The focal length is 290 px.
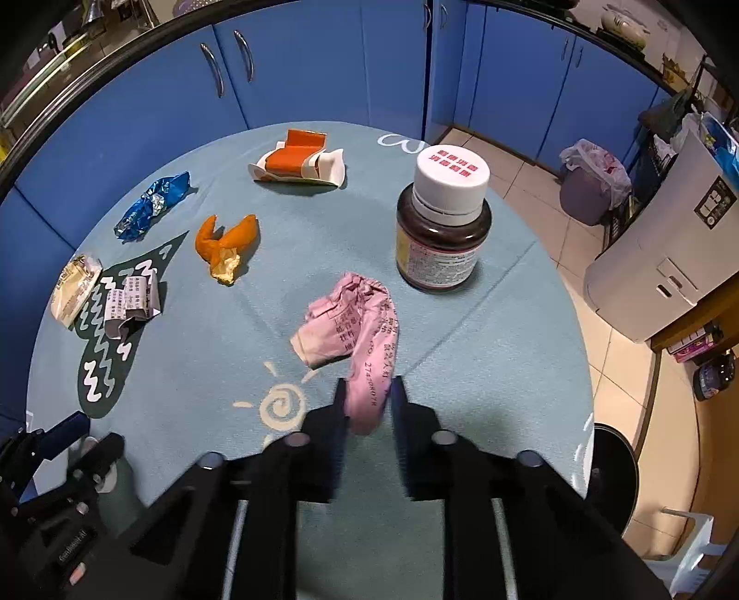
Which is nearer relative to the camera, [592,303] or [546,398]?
[546,398]

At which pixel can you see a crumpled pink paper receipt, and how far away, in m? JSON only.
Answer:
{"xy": [356, 323], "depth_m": 0.127}

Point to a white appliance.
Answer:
(661, 259)

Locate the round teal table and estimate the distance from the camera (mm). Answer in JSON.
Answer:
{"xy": [485, 369], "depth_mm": 130}

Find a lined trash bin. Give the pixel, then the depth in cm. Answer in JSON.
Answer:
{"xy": [589, 183], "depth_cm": 76.5}

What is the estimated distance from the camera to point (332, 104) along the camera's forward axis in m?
0.540

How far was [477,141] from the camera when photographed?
116.1 cm

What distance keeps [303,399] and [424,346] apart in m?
0.064

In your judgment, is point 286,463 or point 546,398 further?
point 546,398

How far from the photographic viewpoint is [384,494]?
108mm

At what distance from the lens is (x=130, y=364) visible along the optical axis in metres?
0.142

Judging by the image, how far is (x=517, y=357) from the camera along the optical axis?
0.429 feet

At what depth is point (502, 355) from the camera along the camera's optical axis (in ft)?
0.432

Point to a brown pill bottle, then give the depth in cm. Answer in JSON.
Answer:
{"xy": [441, 226], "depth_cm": 10.9}

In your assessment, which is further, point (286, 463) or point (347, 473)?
point (347, 473)

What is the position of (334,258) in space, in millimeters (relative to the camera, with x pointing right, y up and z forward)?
(-20, 32, 164)

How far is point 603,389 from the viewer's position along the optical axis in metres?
0.654

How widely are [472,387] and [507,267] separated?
0.252ft

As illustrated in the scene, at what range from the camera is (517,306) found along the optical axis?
0.143 meters

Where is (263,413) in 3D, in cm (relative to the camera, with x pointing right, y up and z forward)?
(-5.2, -5.0, 12.7)

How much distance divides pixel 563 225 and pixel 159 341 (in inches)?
50.04

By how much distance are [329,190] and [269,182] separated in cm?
5.6
